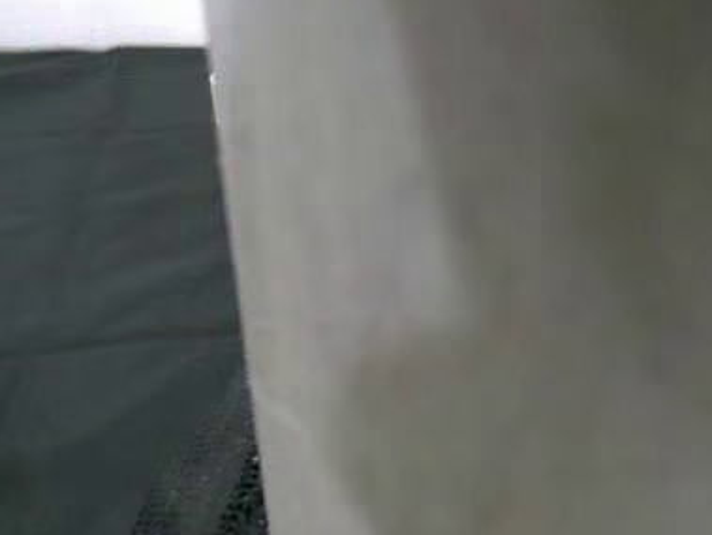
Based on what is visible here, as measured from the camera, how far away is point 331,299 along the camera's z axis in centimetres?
5.8

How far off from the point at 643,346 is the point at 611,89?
0.02 metres

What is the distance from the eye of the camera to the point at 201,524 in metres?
0.07

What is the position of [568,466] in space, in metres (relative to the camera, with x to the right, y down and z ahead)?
(0.015, 0.014, 0.054)

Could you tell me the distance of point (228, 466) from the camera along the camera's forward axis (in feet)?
0.24

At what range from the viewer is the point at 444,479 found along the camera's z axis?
0.194ft

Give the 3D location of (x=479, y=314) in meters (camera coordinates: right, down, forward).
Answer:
(0.008, 0.003, 0.051)

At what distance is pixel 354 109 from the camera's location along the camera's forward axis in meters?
0.05

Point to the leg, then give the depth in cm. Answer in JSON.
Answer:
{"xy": [572, 254], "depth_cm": 4.8}

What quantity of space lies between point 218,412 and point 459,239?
37 mm

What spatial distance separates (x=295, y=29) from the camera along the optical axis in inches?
2.02

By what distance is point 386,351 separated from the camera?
57 millimetres

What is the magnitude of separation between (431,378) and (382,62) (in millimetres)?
23

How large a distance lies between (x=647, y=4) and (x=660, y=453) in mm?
30

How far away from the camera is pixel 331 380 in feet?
0.20
